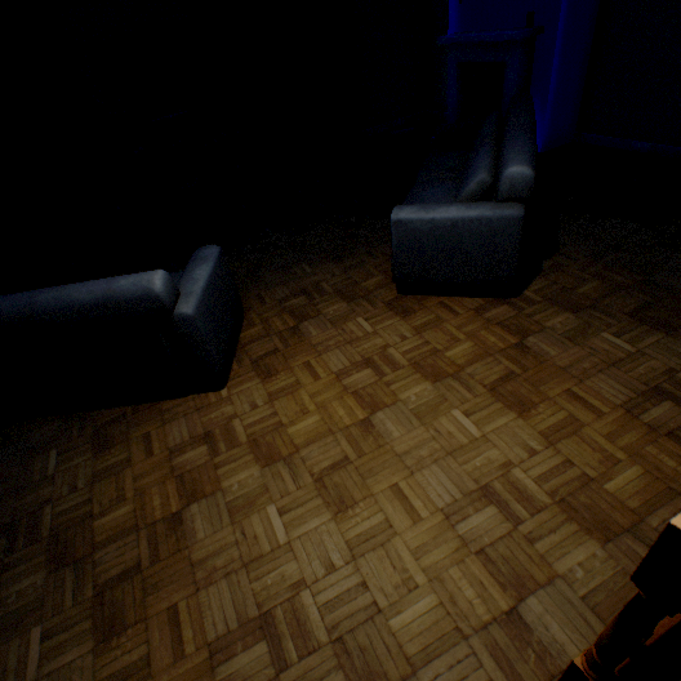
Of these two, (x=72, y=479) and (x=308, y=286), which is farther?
(x=308, y=286)

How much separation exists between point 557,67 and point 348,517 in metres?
5.92

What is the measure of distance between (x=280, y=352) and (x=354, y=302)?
849 mm

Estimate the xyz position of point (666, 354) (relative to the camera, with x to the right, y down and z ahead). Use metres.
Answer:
(2.06, 0.09, 2.71)

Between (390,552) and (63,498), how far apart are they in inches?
81.2

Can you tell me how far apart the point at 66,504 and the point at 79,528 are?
0.24 metres

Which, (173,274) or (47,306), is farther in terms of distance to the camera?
(173,274)

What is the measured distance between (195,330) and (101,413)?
115 cm

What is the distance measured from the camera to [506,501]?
2111 millimetres

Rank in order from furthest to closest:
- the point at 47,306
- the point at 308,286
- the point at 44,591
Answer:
the point at 308,286, the point at 47,306, the point at 44,591

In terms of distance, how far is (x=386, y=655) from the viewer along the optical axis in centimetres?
167

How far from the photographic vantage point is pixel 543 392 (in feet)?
8.58

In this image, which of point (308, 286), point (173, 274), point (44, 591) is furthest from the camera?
point (308, 286)

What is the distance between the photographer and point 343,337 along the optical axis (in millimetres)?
3359

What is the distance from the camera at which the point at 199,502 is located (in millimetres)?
2357

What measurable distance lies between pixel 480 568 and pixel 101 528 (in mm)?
2076

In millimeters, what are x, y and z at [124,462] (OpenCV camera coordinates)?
(-1445, 816, 2674)

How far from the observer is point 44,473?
2698 mm

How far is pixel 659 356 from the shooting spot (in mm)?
2706

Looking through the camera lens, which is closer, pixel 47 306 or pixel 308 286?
pixel 47 306

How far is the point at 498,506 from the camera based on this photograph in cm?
209

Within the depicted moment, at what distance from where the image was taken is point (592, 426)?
2.38m

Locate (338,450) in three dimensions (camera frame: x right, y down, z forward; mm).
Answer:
(-17, 675, 2498)
